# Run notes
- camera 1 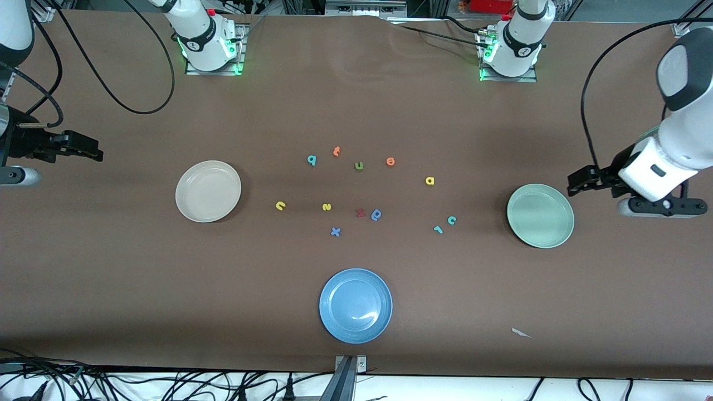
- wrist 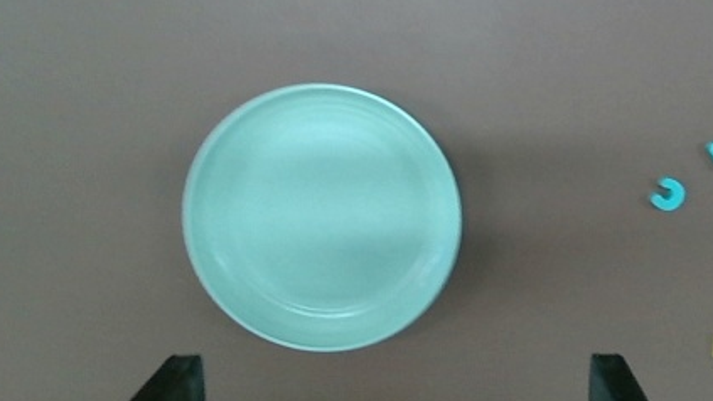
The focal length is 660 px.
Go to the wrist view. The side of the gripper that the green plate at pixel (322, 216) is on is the left.
